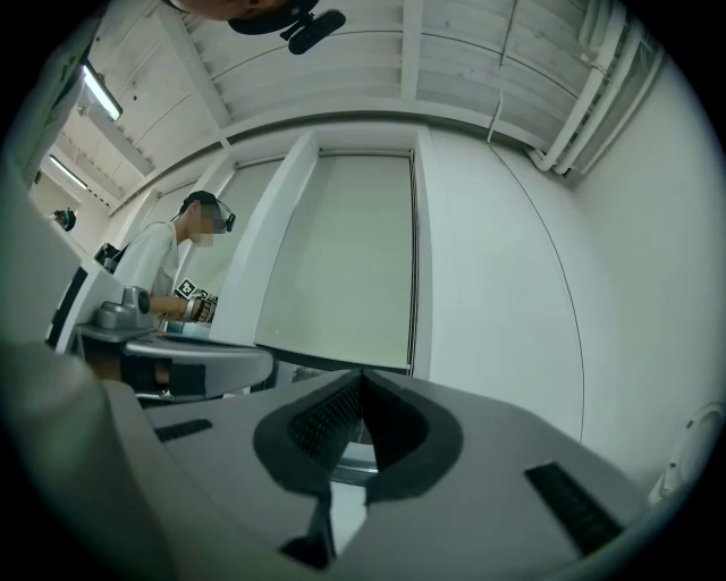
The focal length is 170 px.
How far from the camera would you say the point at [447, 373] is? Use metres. 0.465 m
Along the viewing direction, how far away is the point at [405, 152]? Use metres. 1.092 m
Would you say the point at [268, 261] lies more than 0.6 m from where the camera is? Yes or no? yes
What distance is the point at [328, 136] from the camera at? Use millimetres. 1047 mm
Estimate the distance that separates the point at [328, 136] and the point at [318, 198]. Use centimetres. 58.9 cm
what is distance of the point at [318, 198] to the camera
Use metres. 0.997 m
